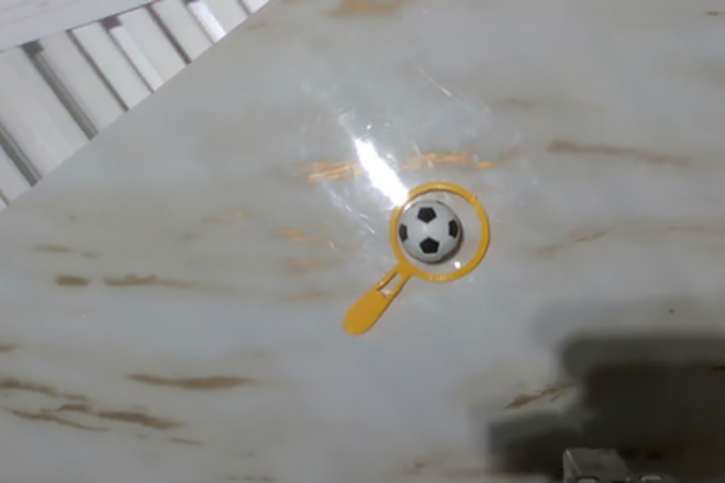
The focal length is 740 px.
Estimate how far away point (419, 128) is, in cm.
44.2
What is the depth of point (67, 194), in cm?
44.2
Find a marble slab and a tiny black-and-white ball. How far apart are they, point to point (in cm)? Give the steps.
Marble slab: pixel (711, 316), depth ≈ 45.2 cm
Tiny black-and-white ball: pixel (431, 228), depth ≈ 41.3 cm
Offset in the image plane ≈ 17.6 cm
Depth offset = 45.2 − 41.3 = 3.9 cm
Distance = √(offset in the image plane² + depth offset²) = √(17.6² + 3.9²) = 18.0 cm
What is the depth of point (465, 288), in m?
0.45
